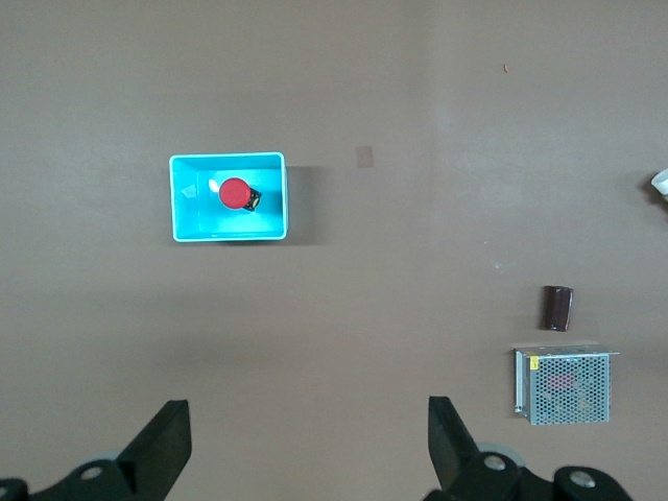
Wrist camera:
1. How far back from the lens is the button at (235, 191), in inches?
19.6 inches.
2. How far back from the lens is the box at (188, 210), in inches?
21.5 inches.
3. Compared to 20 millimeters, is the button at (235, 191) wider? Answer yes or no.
Yes.
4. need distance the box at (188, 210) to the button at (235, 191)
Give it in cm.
9.3 centimeters.
